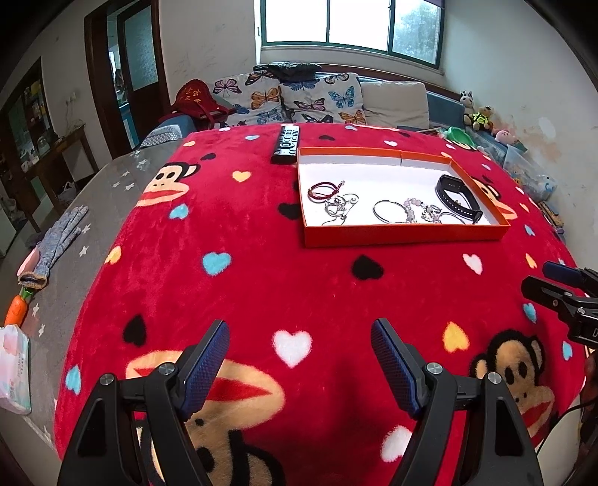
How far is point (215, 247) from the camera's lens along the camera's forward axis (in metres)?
0.239

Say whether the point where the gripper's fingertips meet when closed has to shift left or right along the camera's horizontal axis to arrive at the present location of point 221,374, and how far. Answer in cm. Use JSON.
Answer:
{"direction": "left", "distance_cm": 6.0}

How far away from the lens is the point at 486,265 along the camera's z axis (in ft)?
0.723

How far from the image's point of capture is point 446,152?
0.445 m

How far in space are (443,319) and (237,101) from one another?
1.729m

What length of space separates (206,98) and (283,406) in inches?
67.33

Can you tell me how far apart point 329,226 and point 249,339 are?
12.6 cm

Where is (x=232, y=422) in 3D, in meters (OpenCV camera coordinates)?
(-0.049, 0.118, 0.131)

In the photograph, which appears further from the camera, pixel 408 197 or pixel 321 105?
pixel 321 105

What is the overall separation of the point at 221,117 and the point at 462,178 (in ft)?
4.937

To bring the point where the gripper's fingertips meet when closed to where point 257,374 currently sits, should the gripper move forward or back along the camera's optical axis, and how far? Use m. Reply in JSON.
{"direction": "forward", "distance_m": 0.026}

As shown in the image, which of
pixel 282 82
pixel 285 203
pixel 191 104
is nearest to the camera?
pixel 285 203

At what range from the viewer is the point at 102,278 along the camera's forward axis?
0.668ft

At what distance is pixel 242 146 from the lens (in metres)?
0.407

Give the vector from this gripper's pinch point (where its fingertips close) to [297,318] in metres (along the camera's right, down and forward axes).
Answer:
(-0.001, 0.014, 0.058)

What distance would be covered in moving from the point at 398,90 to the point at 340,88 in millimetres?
477

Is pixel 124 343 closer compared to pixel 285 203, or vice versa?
pixel 124 343

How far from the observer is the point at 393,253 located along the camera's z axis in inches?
9.22

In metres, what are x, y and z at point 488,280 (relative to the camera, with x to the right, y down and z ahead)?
(0.227, 0.025, 0.206)

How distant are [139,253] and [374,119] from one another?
177.8cm

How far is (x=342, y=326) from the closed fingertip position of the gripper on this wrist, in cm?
6.7

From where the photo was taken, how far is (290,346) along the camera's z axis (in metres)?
0.172

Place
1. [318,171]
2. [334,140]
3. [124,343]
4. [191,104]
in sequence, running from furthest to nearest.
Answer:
[191,104], [334,140], [318,171], [124,343]

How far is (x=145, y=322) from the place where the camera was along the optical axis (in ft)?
0.582

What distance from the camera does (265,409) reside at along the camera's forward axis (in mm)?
140

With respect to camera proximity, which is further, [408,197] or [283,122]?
[283,122]

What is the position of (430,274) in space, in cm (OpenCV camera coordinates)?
(13.8, 1.6, 21.5)
